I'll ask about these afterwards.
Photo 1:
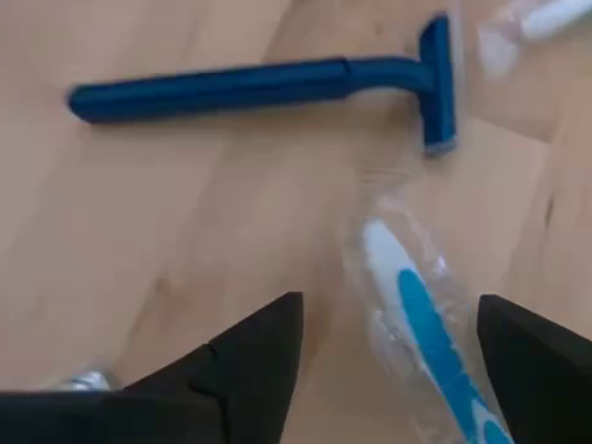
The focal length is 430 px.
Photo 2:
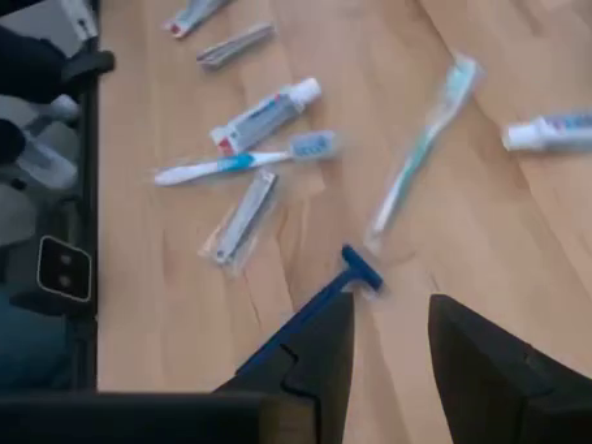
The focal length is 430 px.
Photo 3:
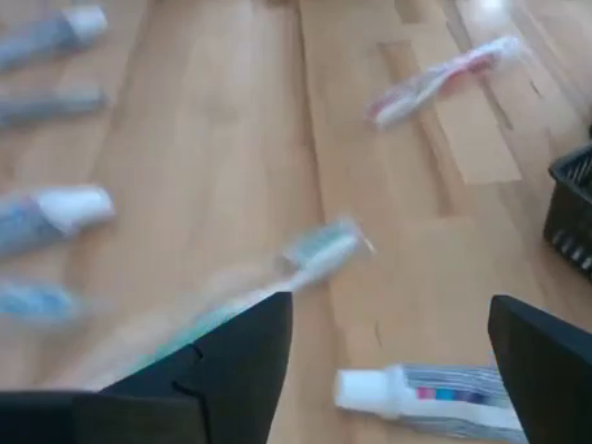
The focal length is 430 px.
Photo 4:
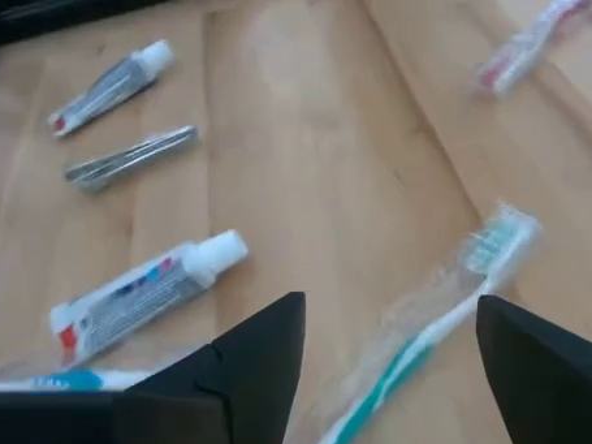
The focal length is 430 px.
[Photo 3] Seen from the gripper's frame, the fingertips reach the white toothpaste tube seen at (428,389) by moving 2 centimetres right, 6 centimetres down and 5 centimetres forward.
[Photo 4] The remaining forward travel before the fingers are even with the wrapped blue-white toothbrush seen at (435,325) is 6 centimetres.
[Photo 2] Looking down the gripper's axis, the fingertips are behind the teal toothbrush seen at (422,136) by 24 centimetres.
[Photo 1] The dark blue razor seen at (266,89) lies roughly 7 centimetres from the fingertips.
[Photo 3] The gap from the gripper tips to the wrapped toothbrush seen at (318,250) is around 11 centimetres.
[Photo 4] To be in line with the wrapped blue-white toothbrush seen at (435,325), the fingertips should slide 2 centimetres right.
